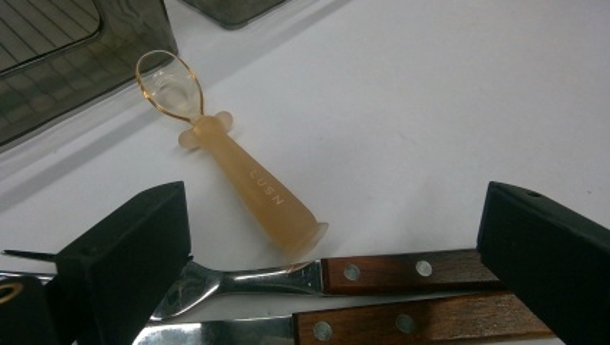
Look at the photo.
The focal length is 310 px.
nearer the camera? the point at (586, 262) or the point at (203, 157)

the point at (586, 262)

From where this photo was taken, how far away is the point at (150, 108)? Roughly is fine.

about 164 mm

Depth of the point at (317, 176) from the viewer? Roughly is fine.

about 147 mm

